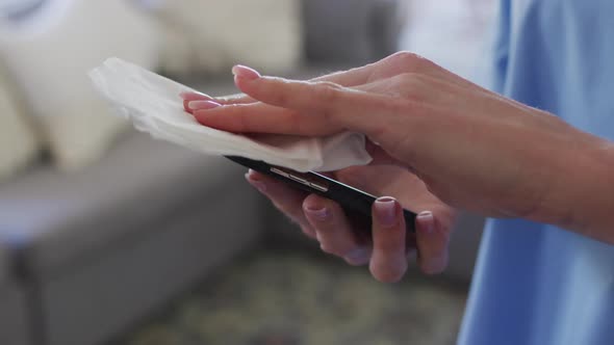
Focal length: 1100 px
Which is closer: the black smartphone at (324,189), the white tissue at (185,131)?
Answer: white tissue
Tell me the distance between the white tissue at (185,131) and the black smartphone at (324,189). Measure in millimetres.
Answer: 115
